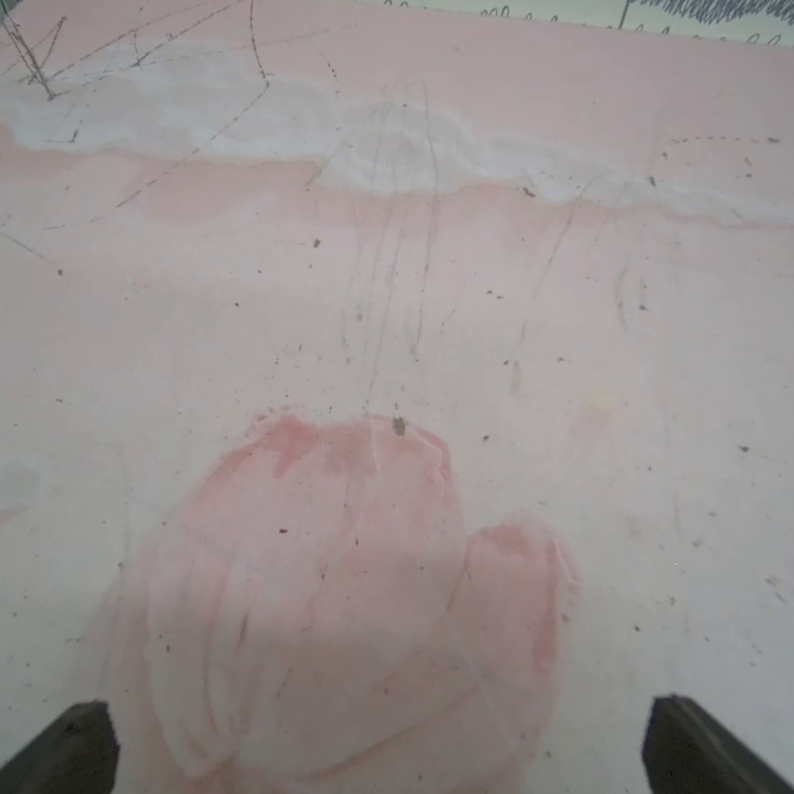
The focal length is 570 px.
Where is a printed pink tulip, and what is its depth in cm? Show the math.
Pixel: (333, 604)
Endpoints: (192, 496), (484, 778)
Span in the image = √((484 - 192)² + (778 - 496)²) = 406 px
True span ≈ 10.2 cm
Distance = focal length × true span / span in the image = 570 × 10.2 / 406 = 14.3 cm
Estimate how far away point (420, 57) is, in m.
0.31
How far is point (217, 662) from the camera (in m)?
0.14
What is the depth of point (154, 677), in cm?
14.0
